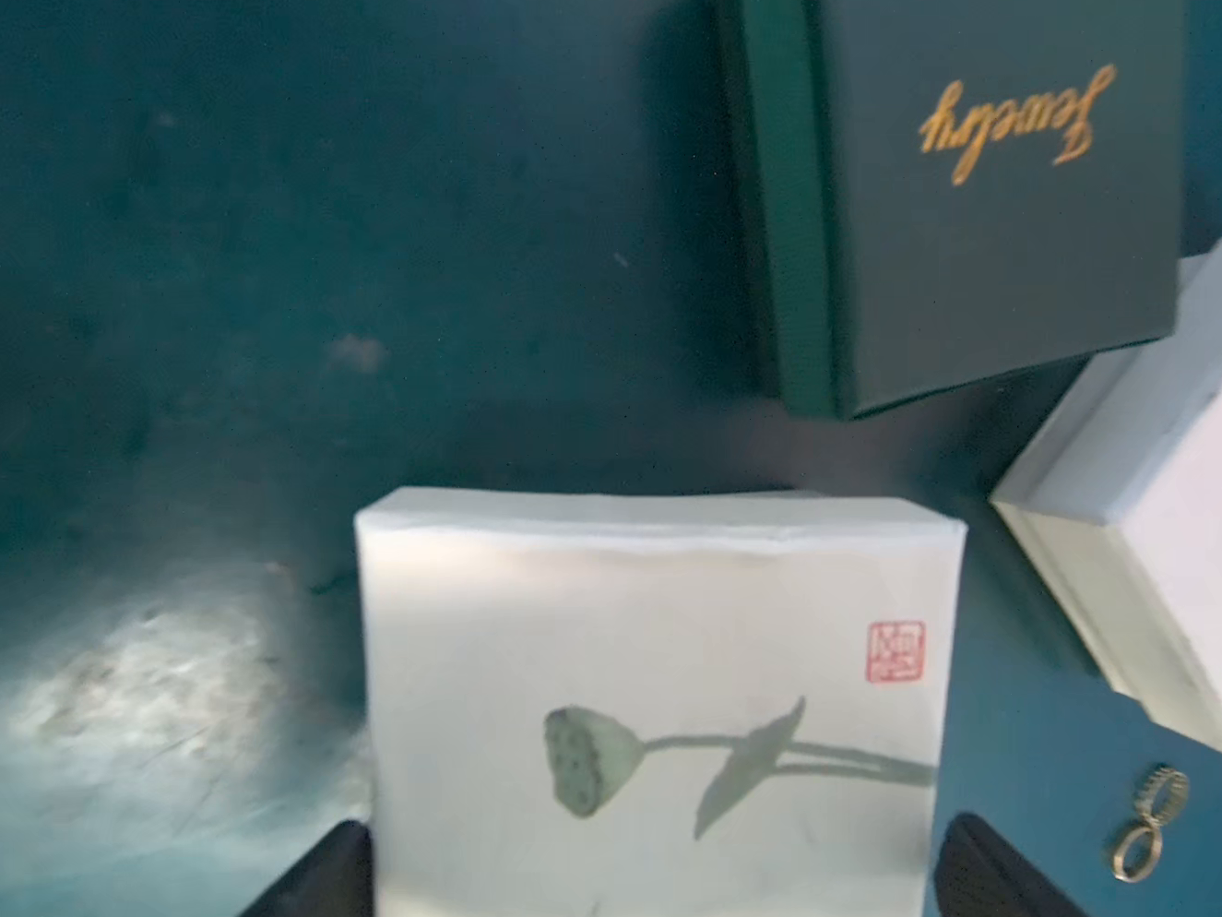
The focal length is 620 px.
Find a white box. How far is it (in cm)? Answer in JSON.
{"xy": [658, 680], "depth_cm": 9.4}
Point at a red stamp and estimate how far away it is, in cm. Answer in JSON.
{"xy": [898, 637], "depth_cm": 9.5}
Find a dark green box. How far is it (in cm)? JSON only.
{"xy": [954, 126], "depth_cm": 10.7}
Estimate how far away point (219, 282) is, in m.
0.103
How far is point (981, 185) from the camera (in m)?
0.111
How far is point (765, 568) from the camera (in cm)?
9.3
